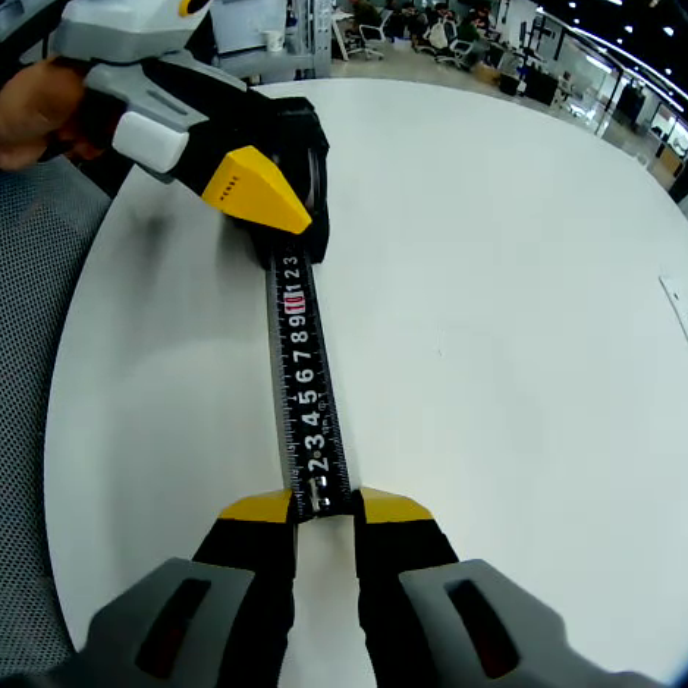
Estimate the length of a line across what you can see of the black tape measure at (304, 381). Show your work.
Real size ≈ 2.2 cm
Edges: (277, 387), (330, 377)
Apparent size = √((330 - 277)² + (387 - 377)²) = 54 px
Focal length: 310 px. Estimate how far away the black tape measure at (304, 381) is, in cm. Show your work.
Distance from the camera = focal length × real size / apparent size = 310 × 2.2 / 54 = 12.6 cm
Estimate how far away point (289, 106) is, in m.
0.13
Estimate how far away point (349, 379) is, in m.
0.15
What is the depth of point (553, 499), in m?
0.11
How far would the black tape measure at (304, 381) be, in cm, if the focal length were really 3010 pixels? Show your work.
Distance from the camera = focal length × real size / apparent size = 3010 × 2.2 / 54 = 122.6 cm
